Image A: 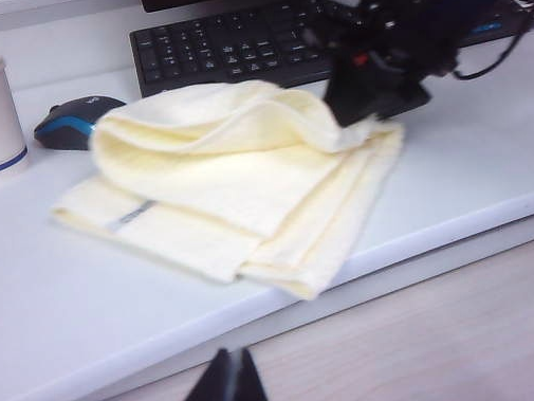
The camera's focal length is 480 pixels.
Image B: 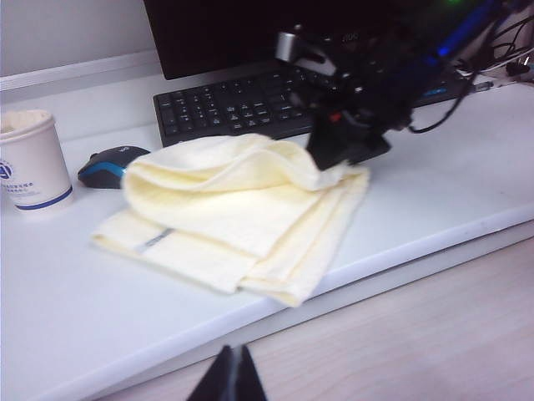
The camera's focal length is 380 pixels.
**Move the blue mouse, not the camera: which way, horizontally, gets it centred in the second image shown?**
right

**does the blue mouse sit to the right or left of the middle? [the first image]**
left

